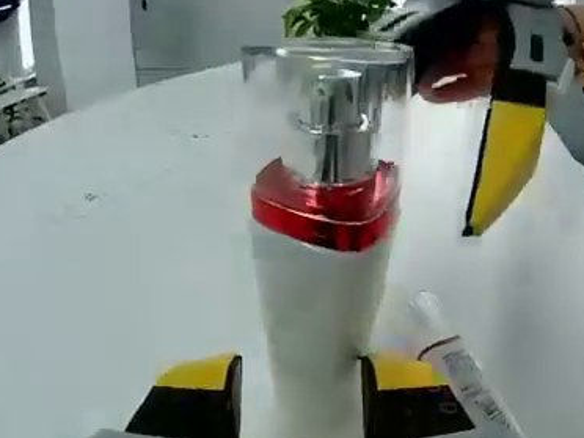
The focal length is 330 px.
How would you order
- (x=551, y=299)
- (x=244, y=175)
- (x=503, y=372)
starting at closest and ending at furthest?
1. (x=503, y=372)
2. (x=551, y=299)
3. (x=244, y=175)

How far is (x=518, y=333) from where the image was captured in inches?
7.11

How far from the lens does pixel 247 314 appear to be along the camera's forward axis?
0.213 metres

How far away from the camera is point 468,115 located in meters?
0.613

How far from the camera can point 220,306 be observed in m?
0.218

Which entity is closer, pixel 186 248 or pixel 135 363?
pixel 135 363

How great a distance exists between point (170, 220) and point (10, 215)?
245 mm

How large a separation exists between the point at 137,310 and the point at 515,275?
296mm

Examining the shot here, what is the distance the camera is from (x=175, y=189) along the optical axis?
13.96 inches

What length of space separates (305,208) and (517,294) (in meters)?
0.226

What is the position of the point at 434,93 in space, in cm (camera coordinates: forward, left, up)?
(18.7, -9.1, 8.0)

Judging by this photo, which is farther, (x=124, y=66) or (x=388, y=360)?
(x=124, y=66)

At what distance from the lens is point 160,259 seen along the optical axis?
258mm

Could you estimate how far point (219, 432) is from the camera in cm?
6.7

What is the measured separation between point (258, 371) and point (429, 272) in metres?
0.148

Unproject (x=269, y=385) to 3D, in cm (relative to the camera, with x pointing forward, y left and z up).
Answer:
(16.9, 1.3, -9.3)

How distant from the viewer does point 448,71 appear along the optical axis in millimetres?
163

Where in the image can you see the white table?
(14,310)

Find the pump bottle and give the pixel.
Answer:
(322,262)
